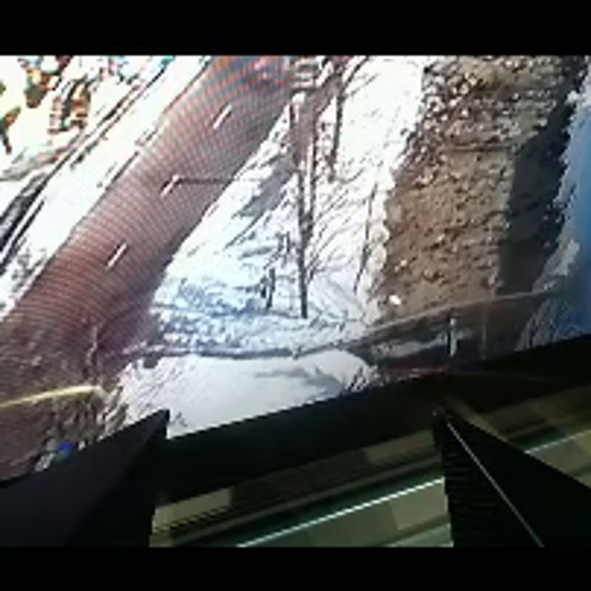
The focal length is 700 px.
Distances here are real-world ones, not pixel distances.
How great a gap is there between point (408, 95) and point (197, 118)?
79mm

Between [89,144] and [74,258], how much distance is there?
0.126 ft

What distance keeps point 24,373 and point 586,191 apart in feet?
0.79

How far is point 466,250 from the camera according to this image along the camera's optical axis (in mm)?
295

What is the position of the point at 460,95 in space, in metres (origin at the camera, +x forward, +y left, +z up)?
(0.264, -0.061, 0.075)

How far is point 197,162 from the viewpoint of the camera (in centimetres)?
23.5

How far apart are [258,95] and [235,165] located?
24 millimetres

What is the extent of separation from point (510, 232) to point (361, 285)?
71 mm

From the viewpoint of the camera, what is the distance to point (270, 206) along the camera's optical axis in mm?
252

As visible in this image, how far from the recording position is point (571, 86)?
11.11 inches

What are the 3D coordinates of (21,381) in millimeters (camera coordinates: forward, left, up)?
(243, 95, -30)

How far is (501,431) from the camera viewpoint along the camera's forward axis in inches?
13.72

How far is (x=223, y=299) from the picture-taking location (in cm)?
26.0

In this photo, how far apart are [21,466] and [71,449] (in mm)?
19

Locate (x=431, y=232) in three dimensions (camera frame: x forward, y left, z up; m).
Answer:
(0.285, -0.055, 0.025)

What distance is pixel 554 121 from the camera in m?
0.29

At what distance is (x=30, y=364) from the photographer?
241mm

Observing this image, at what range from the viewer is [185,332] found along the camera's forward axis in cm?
25.9
